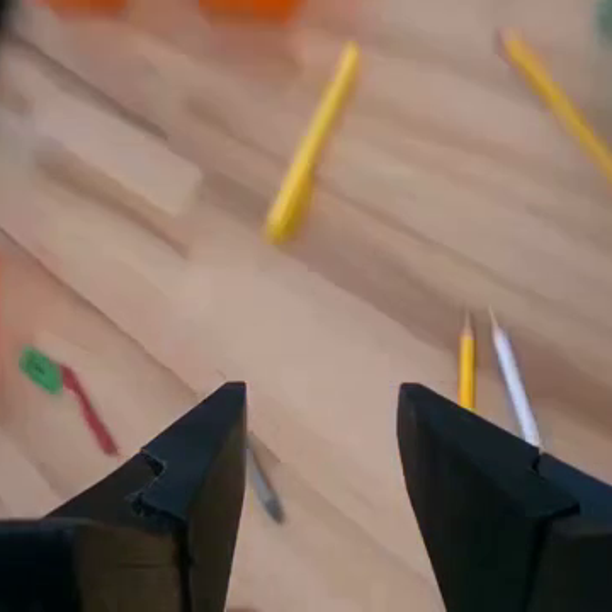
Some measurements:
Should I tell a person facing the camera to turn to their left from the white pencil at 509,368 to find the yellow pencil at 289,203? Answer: no
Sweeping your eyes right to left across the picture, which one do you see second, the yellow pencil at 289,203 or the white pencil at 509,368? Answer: the yellow pencil
